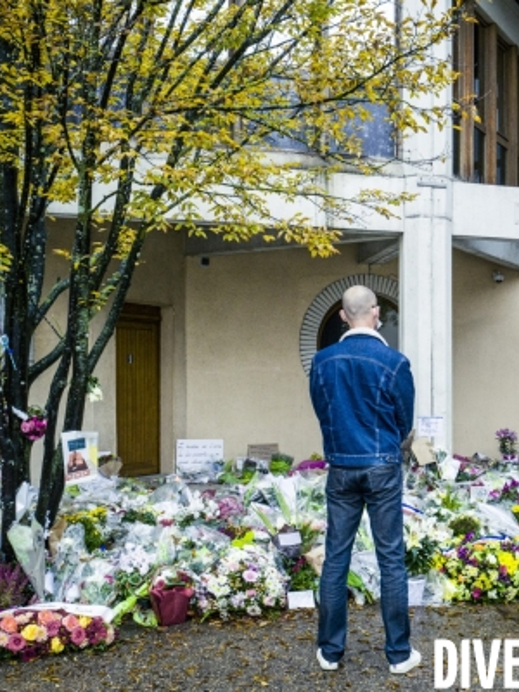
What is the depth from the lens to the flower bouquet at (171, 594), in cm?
459.0
